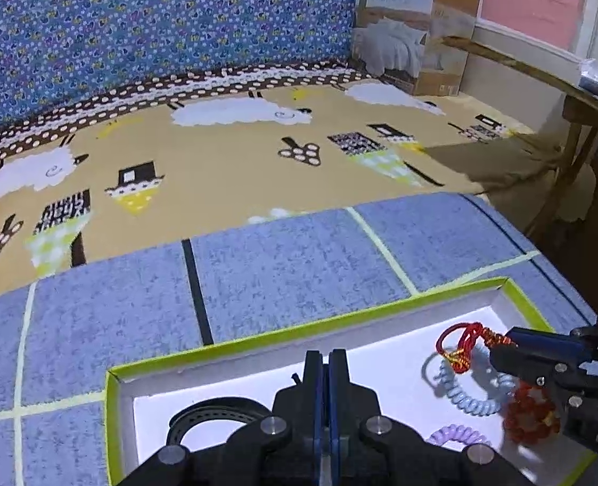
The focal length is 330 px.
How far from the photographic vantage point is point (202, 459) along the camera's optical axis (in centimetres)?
6.6

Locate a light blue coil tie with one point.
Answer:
(462, 397)

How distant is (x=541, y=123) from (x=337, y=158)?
0.920 m

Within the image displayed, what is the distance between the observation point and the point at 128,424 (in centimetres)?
14.4

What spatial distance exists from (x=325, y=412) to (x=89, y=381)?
171mm

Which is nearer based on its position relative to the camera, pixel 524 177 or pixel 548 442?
pixel 548 442

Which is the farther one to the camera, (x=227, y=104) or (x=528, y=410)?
(x=227, y=104)

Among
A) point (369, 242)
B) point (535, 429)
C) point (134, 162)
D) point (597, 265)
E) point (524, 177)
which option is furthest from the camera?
point (597, 265)

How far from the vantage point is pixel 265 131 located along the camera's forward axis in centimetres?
66.4

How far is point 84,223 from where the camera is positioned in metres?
0.397

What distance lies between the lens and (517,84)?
3.065 feet

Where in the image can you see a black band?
(211, 414)

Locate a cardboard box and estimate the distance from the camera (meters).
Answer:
[413, 25], 0.910 meters

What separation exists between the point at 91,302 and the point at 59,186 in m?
0.424

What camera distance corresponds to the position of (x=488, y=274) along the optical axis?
25.8 centimetres

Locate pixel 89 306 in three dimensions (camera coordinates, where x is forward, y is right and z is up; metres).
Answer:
(0.214, -0.164, -0.045)

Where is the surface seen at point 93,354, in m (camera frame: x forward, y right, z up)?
(0.184, -0.143, -0.072)

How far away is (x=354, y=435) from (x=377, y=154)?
581 millimetres

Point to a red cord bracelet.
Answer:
(462, 343)

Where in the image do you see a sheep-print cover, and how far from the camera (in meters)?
(221,148), 0.594 meters

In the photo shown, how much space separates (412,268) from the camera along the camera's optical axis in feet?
0.853

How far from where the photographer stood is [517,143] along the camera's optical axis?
0.745m
